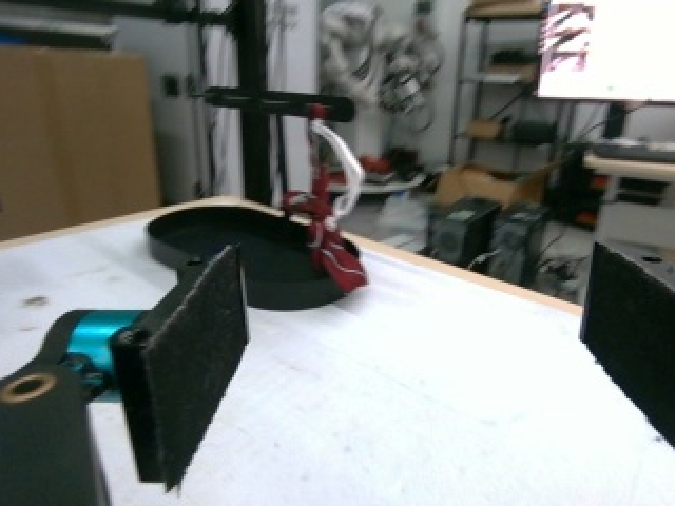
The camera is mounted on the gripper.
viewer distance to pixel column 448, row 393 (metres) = 0.34
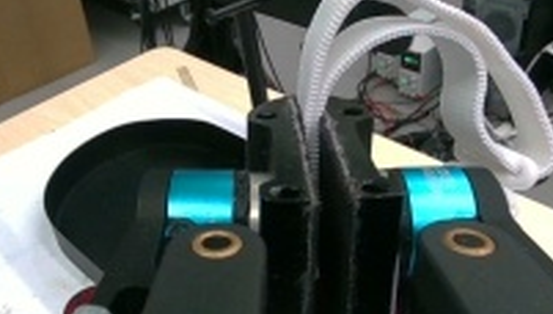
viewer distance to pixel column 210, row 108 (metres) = 0.58
